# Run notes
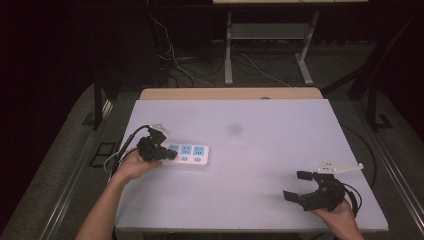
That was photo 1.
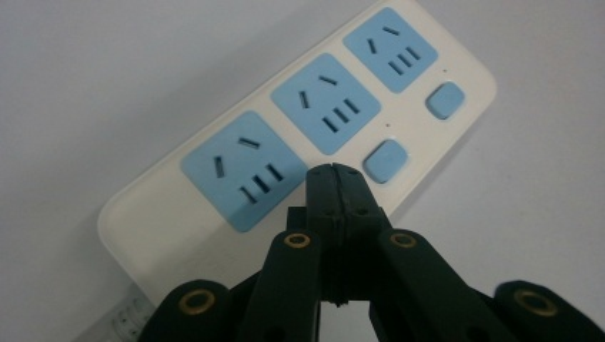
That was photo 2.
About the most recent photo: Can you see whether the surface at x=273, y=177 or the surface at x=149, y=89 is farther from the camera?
the surface at x=149, y=89
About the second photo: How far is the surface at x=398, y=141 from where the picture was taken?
5.0 inches
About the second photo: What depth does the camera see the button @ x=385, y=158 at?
4.8 inches
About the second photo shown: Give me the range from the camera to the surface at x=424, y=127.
5.2 inches
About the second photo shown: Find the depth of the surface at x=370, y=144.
4.9 inches
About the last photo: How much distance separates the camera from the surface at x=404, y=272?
2.4 inches
